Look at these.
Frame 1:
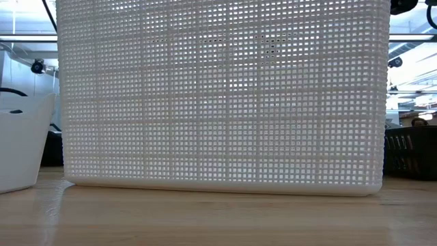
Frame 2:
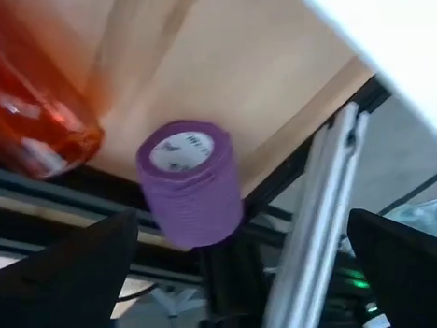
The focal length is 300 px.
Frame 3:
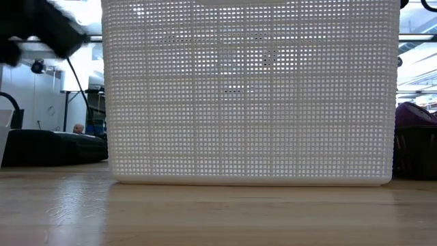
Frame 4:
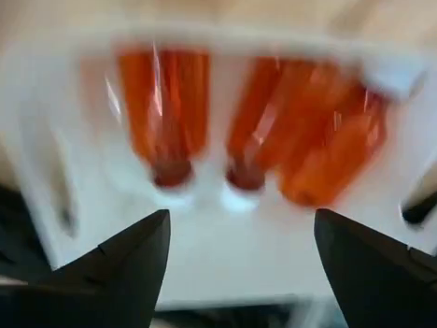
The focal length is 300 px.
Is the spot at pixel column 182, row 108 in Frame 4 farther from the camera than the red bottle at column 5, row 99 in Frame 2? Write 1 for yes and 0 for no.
1

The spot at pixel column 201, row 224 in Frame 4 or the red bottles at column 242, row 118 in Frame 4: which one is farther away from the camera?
The spot at pixel column 201, row 224 in Frame 4

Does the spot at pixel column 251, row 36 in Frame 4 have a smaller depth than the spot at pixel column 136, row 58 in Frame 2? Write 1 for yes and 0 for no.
0

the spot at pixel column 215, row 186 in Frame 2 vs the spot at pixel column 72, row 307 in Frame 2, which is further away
The spot at pixel column 215, row 186 in Frame 2

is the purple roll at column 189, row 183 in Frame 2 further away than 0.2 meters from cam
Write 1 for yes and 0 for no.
0

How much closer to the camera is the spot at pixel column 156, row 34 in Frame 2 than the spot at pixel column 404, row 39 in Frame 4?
0.046 meters

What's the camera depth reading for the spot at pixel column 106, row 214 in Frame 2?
Around 0.168 meters

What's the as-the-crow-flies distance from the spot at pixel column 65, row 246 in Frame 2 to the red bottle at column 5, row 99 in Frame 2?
Around 0.073 meters

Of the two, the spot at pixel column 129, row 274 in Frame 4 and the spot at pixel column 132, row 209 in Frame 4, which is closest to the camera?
The spot at pixel column 129, row 274 in Frame 4

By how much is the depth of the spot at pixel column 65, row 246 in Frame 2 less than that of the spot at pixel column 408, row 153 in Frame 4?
0.149 meters

